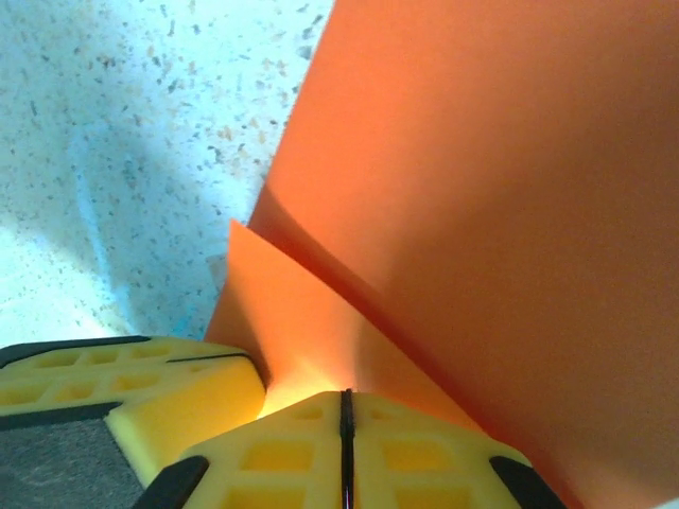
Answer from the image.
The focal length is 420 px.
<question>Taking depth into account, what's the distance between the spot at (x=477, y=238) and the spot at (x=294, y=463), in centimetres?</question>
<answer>They're about 5.0cm apart.</answer>
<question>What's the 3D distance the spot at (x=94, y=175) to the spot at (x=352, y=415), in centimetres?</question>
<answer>About 13.0cm apart.</answer>
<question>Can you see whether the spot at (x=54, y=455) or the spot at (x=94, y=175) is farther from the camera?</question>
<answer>Looks like the spot at (x=94, y=175).</answer>
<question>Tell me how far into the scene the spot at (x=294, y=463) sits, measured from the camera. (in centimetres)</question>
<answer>It's 7.0cm away.</answer>
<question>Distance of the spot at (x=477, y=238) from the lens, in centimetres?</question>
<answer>Somewhere near 7.2cm.</answer>
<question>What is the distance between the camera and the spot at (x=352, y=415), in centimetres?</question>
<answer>About 7.5cm.</answer>
